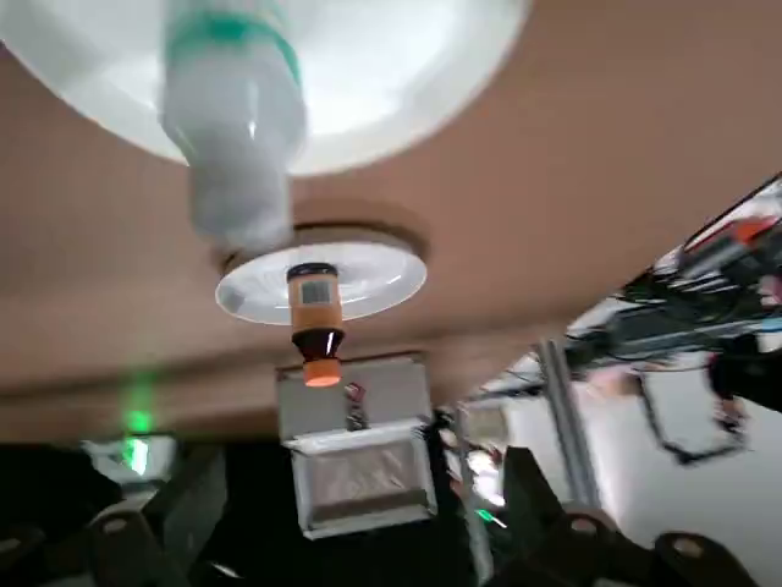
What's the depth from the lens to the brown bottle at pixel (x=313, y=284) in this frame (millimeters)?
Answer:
397 millimeters
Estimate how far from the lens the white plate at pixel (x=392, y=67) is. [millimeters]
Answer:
212 millimeters
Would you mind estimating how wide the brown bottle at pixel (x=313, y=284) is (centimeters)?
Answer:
4.0 centimeters
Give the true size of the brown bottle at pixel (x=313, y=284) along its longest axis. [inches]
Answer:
4.1 inches
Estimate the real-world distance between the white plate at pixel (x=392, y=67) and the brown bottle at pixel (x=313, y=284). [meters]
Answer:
0.217 meters
